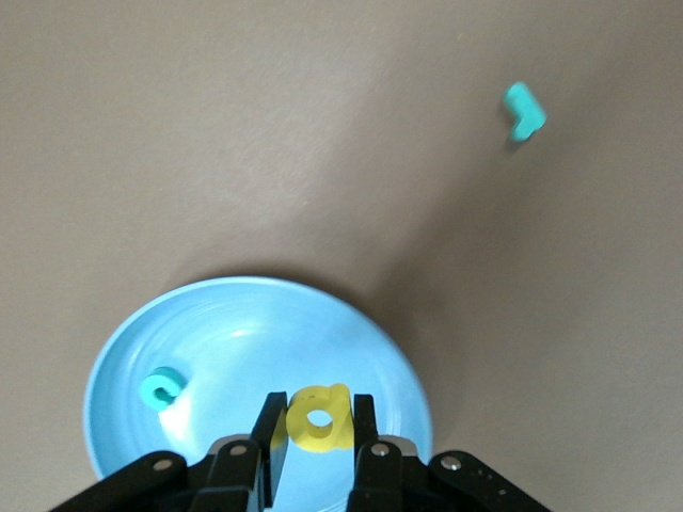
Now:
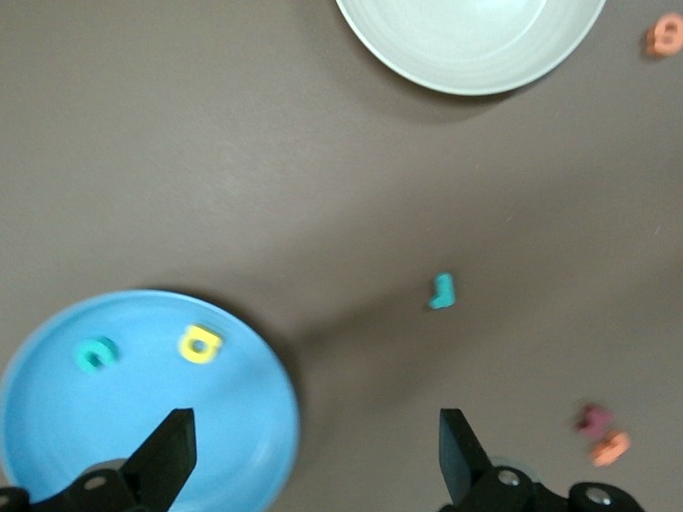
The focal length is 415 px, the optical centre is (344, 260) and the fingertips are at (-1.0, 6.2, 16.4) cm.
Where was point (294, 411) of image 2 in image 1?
[406, 365]
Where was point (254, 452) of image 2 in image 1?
[388, 419]
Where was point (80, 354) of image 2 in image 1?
[147, 395]
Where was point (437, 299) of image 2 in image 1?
[521, 125]
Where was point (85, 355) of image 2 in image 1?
[152, 394]
